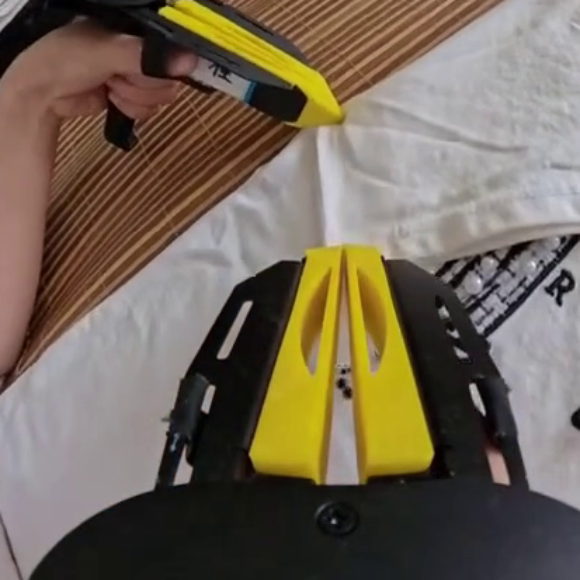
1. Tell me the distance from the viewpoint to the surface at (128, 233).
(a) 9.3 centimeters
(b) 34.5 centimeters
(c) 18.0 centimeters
b
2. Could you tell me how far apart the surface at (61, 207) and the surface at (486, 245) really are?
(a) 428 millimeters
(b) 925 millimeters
a
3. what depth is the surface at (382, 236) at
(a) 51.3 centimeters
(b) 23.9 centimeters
b
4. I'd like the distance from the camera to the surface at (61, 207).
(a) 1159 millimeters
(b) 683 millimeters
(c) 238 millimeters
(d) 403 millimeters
d
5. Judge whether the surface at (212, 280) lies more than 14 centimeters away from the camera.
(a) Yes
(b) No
a
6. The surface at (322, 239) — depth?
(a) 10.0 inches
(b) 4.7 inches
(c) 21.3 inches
a
